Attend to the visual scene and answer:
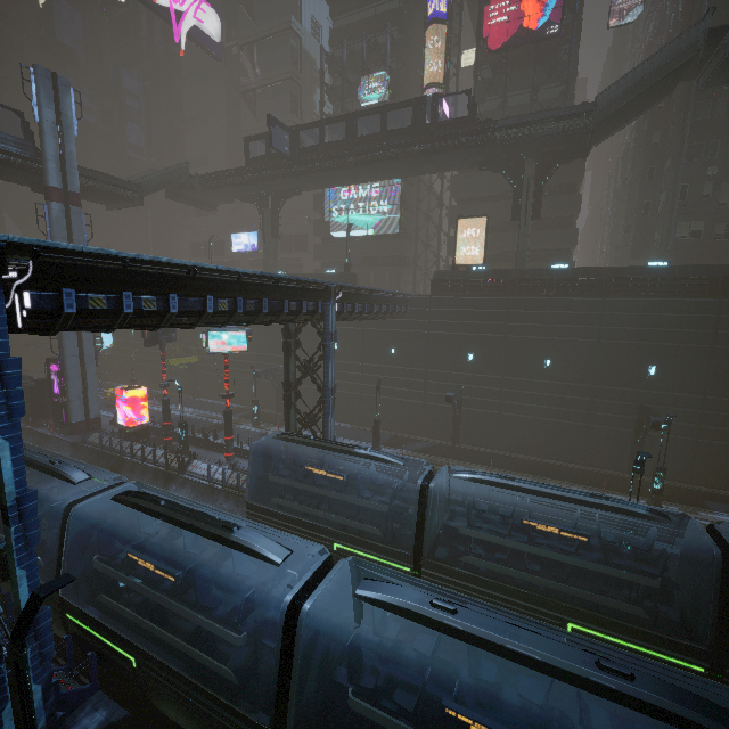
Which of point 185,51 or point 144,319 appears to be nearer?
point 144,319

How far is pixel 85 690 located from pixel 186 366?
3438 centimetres

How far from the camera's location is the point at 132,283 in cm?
964

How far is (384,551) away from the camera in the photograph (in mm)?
13766

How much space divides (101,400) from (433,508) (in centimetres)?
4198

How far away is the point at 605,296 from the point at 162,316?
2660 centimetres

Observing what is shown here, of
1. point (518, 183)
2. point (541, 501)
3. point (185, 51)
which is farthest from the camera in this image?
point (185, 51)

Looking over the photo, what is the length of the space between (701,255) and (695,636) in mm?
32455

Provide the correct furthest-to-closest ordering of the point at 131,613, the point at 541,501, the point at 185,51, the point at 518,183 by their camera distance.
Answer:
the point at 185,51 → the point at 518,183 → the point at 541,501 → the point at 131,613

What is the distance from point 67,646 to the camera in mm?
10633

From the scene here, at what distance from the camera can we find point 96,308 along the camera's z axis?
9.02 m

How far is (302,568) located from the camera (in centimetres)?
1688

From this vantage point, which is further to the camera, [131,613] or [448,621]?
[131,613]

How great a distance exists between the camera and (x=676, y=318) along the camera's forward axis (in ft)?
75.5

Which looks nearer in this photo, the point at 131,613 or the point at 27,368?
the point at 131,613

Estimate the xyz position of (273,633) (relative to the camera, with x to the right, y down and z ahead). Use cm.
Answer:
(-212, 631, 853)

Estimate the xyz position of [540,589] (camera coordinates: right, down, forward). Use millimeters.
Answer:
(6141, 7850, 12719)

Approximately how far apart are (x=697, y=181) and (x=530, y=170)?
12775 mm

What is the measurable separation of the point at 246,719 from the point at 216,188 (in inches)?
1696

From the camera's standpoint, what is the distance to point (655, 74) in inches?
896

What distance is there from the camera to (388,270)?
42.0 m

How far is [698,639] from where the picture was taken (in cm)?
1020

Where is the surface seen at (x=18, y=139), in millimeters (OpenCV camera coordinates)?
(-24570, -15989, 25906)
